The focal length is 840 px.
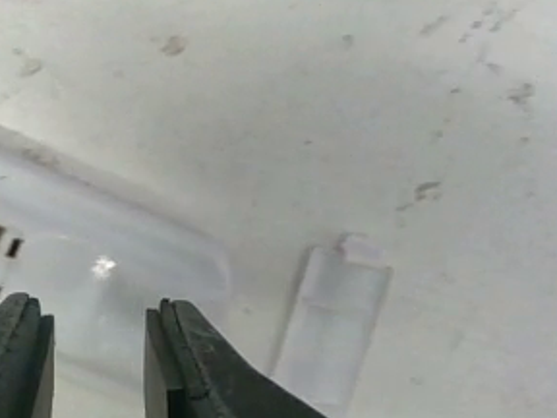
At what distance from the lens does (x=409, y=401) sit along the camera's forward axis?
0.826 feet

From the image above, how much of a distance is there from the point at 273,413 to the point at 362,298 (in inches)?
5.82

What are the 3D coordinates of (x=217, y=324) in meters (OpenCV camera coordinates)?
(-0.017, 0.032, 0.234)

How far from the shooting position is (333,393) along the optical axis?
9.66 inches

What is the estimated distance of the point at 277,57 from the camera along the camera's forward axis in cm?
21.7

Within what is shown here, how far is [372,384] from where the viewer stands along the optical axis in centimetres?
24.8

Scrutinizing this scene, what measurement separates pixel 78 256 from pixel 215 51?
0.205 feet

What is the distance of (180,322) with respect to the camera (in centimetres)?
12.6

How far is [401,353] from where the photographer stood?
0.247m

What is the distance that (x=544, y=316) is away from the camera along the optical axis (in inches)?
9.91

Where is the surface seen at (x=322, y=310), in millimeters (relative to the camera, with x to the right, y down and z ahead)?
(11, 28, 238)

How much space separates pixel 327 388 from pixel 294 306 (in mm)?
27

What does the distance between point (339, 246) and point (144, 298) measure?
57mm

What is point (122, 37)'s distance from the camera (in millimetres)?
208

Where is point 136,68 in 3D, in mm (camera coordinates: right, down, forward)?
(-36, -36, 211)

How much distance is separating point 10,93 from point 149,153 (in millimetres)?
39

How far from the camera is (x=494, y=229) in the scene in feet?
0.792
